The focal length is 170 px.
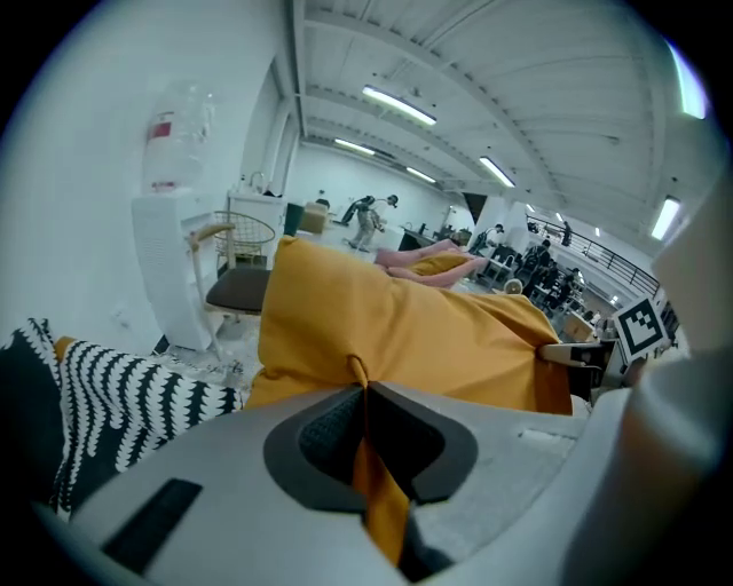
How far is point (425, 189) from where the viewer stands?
5.56m

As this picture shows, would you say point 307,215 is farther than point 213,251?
Yes

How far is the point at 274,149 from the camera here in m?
2.40

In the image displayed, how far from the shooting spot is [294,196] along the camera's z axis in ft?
17.03

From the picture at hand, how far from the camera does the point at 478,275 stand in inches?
178.40

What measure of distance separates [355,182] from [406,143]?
2.11 metres

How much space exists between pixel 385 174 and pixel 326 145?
2162 millimetres

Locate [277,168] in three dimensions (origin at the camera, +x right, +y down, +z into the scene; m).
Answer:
(-2.087, -3.120, 3.374)

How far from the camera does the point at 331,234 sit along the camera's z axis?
173.46 inches

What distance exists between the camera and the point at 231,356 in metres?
0.87

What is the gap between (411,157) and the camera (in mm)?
4473

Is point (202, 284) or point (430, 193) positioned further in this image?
point (430, 193)

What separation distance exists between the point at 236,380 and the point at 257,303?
0.47 metres

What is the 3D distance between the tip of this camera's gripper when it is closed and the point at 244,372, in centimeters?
104.6

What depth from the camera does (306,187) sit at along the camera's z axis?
511.7cm

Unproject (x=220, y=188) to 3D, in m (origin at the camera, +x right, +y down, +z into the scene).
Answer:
(-1.242, -0.950, 1.098)

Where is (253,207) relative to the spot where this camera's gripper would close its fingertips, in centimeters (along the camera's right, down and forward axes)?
(-109.4, -94.2, 132.0)

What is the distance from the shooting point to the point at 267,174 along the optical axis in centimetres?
260.3

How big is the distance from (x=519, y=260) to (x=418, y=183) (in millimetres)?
4206

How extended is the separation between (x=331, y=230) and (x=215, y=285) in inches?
176.36

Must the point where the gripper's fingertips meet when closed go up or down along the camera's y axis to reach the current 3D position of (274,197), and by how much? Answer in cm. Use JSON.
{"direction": "up", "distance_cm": 103.4}

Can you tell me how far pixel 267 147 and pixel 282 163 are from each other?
1.27 m

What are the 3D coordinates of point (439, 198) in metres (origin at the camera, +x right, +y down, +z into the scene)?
(2.811, -3.746, 5.736)

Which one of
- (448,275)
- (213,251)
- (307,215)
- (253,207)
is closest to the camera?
(213,251)

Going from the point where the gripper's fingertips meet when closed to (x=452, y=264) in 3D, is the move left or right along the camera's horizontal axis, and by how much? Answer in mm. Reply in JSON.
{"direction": "right", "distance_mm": 621}

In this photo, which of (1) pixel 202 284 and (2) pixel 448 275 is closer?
(1) pixel 202 284

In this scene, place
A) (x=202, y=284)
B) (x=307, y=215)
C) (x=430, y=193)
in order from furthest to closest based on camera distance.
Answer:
1. (x=430, y=193)
2. (x=307, y=215)
3. (x=202, y=284)
